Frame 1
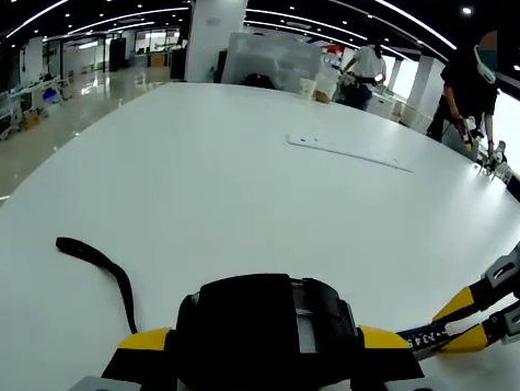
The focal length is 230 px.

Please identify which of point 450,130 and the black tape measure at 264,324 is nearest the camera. the black tape measure at 264,324
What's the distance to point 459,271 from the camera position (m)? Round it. 0.22 m
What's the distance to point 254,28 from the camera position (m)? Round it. 5.15 m
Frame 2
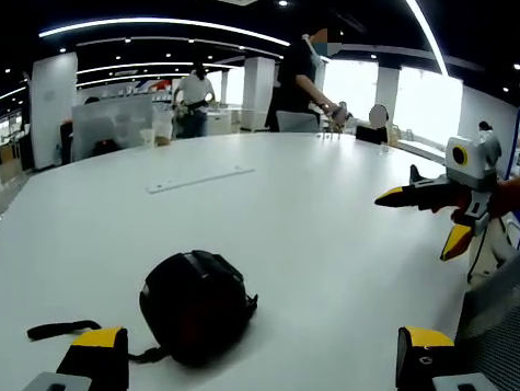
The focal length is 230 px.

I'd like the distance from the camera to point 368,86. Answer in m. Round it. 5.00 m
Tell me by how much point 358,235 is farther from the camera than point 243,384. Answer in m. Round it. 0.23 m
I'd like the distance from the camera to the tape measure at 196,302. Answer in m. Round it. 0.14 m
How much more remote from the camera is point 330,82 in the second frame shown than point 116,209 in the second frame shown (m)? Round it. 5.40 m
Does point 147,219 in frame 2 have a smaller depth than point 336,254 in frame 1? no
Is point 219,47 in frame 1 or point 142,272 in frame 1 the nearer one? point 142,272 in frame 1
